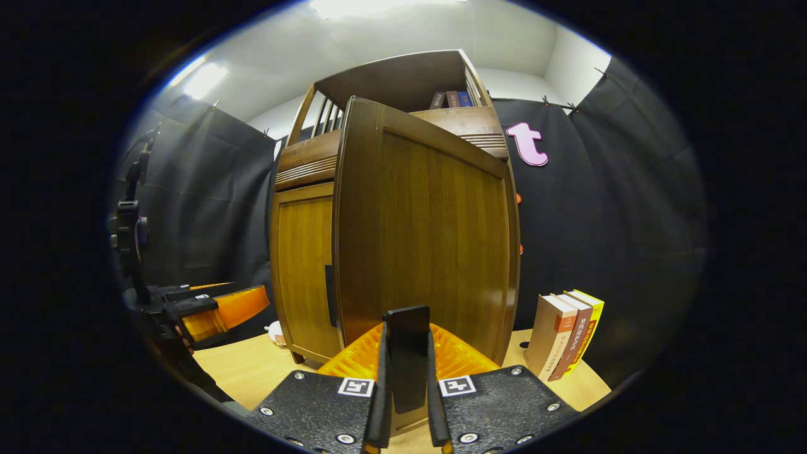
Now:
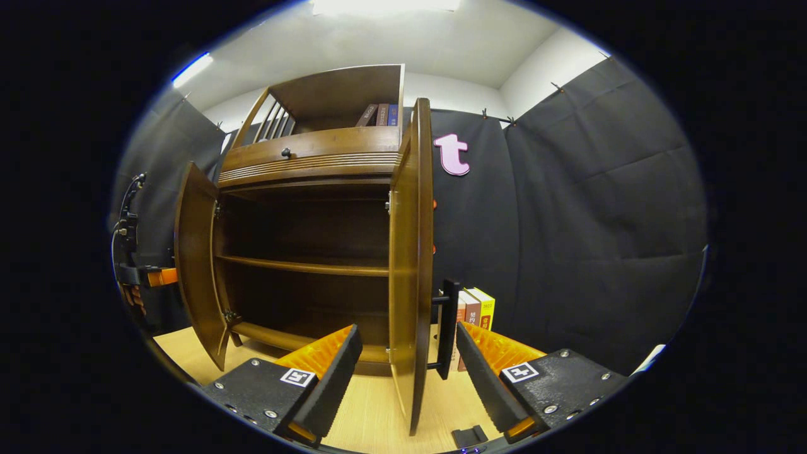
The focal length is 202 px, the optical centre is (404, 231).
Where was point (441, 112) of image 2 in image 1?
[504, 101]
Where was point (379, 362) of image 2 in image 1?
hidden
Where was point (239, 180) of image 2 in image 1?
[303, 179]
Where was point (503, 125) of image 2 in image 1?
[566, 111]
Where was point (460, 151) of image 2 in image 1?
[535, 140]
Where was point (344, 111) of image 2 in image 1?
[406, 103]
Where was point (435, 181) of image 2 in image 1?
[516, 173]
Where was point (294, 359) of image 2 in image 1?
on the gripper
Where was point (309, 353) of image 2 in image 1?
on the gripper
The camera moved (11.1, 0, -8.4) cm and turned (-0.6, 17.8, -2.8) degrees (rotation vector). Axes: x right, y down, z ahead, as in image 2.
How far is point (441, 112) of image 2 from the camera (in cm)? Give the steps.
In image 1: (504, 101)
Lens distortion: too large to triangulate
Depth ≈ 103.3 cm
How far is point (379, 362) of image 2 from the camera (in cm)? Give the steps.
In image 1: hidden, so can't triangulate
Depth ≈ 40.5 cm
